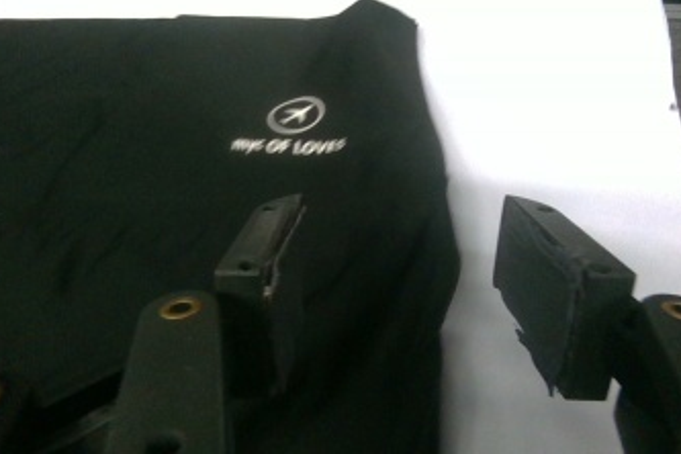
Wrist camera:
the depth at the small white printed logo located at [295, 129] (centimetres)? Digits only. 18.5
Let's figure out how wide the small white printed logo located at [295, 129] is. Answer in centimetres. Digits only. 2.4
